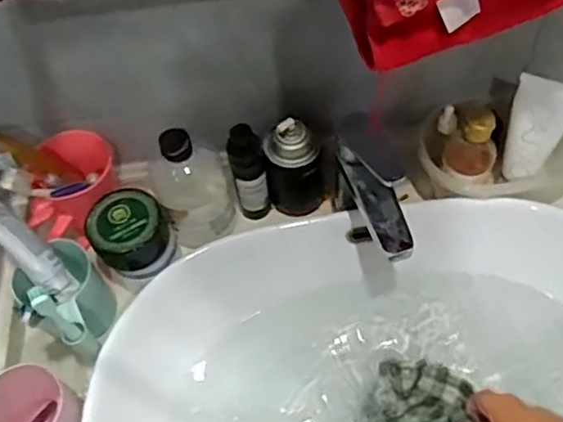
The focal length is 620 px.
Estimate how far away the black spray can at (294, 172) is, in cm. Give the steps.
Endpoints: (288, 117), (301, 216)
Actual size ≈ 11.2 cm
Size in pixels = √((301 − 288)² + (216 − 117)²) = 100 px
Depth = focal length × actual size / size in pixels = 620 × 11.2 / 100 = 69.4 cm
